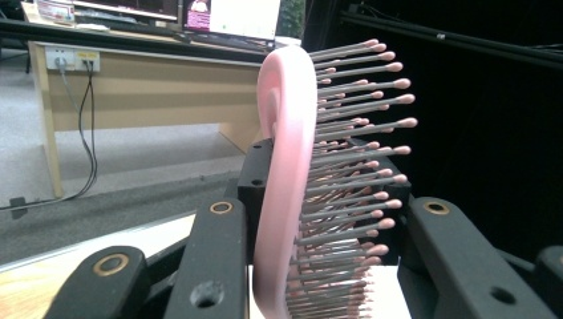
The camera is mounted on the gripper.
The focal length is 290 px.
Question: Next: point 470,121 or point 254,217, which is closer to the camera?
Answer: point 254,217

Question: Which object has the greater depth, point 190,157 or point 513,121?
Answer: point 190,157

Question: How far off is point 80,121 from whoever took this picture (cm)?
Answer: 123.5

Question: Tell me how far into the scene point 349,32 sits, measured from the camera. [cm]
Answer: 128.6

